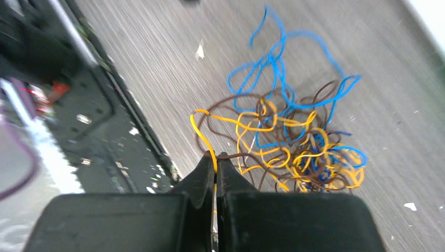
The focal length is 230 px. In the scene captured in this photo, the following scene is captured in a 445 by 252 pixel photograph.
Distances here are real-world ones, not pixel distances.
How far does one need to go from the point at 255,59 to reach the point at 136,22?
157 millimetres

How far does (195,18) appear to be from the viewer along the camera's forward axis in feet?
0.89

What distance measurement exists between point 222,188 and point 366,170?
221 millimetres

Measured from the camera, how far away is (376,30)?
0.794 ft

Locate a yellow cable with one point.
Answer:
(196,128)

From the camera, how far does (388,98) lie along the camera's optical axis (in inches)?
9.37

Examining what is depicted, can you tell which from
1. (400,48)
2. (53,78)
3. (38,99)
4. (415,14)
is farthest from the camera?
(38,99)

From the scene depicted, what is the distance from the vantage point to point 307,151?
0.796 feet

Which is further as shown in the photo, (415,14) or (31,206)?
(31,206)

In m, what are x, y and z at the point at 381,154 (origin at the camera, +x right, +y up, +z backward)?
(0.171, -0.027, -0.237)

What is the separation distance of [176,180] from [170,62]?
0.14 m

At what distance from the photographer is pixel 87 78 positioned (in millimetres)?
282

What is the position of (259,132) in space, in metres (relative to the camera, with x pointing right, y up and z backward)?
(0.045, -0.004, -0.257)

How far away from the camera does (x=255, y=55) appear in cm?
26.0

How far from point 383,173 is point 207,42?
9.51 inches

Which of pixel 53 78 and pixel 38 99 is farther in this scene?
pixel 38 99

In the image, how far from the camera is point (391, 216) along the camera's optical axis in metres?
0.23

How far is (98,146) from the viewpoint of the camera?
0.922 feet
